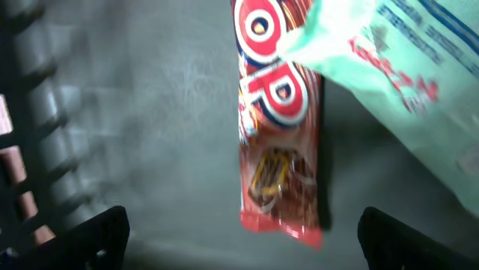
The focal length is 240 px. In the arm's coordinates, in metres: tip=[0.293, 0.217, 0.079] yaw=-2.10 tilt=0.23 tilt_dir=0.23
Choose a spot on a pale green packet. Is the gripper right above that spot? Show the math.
Pale green packet: at (405, 67)
Where the gripper would land: (252, 173)
Offset right in the picture ≈ 0.062 m
Offset up in the picture ≈ 0.059 m
Picture right, in the arm's axes = (cos(yaw), sin(yaw)) = (cos(-2.10), sin(-2.10)) = (-0.505, -0.863)
Picture up, in the arm's axes = (-sin(yaw), cos(yaw)) = (0.863, -0.505)
Move = offset right × picture right + offset up × picture up = 0.062 × (-0.505, -0.863) + 0.059 × (0.863, -0.505) = (0.020, -0.083) m
New position = tip + move = (0.293, 0.217) + (0.020, -0.083) = (0.313, 0.134) m
Length of the move = √(0.020² + (-0.083)²) = 0.085 m
Lined up (within 0.02 m)? 0.085 ≥ 0.02, so no
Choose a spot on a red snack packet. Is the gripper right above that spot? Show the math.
Red snack packet: at (281, 135)
Where the gripper would land: (252, 173)
Offset right in the picture ≈ 0.014 m
Offset up in the picture ≈ 0.023 m
Picture right, in the arm's axes = (cos(yaw), sin(yaw)) = (cos(-2.10), sin(-2.10)) = (-0.505, -0.863)
Picture up, in the arm's axes = (-sin(yaw), cos(yaw)) = (0.863, -0.505)
Move = offset right × picture right + offset up × picture up = 0.014 × (-0.505, -0.863) + 0.023 × (0.863, -0.505) = (0.013, -0.024) m
New position = tip + move = (0.293, 0.217) + (0.013, -0.024) = (0.306, 0.193) m
Length of the move = √(0.013² + (-0.024)²) = 0.027 m
Lined up (within 0.02 m)? 0.027 ≥ 0.02, so no
